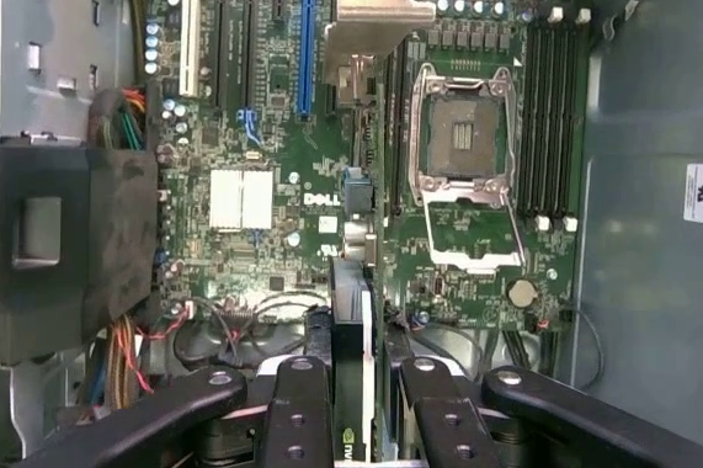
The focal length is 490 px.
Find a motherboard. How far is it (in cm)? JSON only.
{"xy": [286, 160], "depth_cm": 35.0}
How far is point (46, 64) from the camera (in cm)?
23.8
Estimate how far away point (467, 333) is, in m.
0.367
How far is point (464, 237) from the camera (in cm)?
35.7
